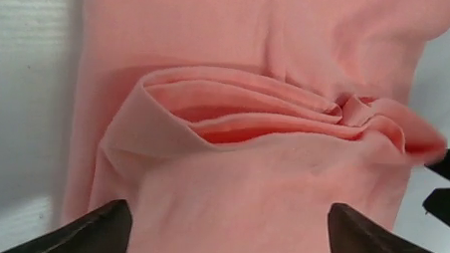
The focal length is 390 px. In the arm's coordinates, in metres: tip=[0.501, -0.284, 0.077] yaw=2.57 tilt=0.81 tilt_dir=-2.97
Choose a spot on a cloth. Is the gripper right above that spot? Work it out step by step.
Cloth: at (252, 53)
Where the gripper would land: (186, 184)
Error right in the picture: about 0.038 m
Error up in the picture: about 0.054 m
Picture right, in the arm's axes = (cos(yaw), sin(yaw)) = (cos(2.57), sin(2.57)) = (-0.841, 0.541)
Picture up, in the arm's axes = (-sin(yaw), cos(yaw)) = (-0.541, -0.841)
Move = error right * picture right + error up * picture up = 0.038 * (-0.841, 0.541) + 0.054 * (-0.541, -0.841) = (-0.061, -0.025) m
Target = tip + move = (0.501, -0.284) + (-0.061, -0.025) = (0.440, -0.309) m
Length of the move = sqrt((-0.061)^2 + (-0.025)^2) = 0.066 m
Lined up (within 0.02 m)? 0.066 >= 0.02, so no
